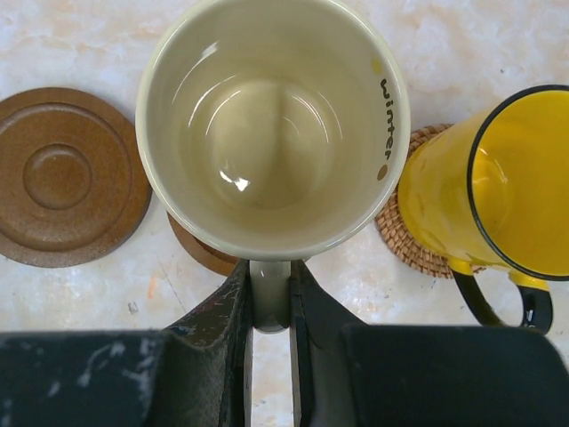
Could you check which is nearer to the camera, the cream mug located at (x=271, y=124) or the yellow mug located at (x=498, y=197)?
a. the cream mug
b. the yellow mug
a.
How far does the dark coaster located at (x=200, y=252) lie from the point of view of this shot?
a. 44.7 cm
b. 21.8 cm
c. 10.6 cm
b.
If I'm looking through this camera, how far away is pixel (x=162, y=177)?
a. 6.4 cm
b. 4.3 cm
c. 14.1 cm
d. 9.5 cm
d.
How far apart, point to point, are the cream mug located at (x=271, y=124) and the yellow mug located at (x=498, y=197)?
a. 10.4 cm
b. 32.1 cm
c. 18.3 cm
c.
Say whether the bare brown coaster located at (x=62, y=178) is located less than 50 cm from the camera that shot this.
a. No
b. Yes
b.
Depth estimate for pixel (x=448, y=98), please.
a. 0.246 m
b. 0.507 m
a.
